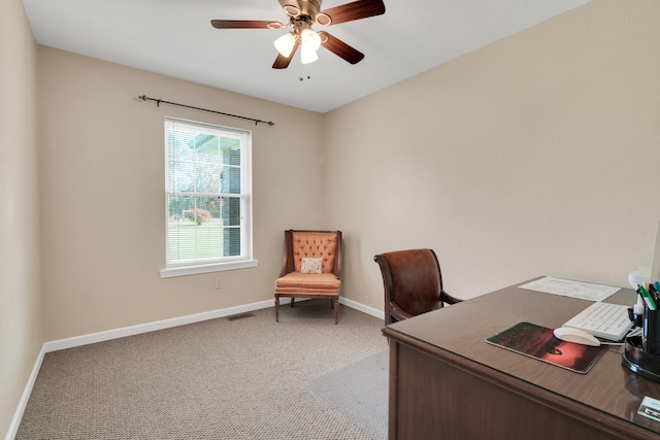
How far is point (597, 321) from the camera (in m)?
1.150
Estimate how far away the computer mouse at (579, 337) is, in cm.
97.7
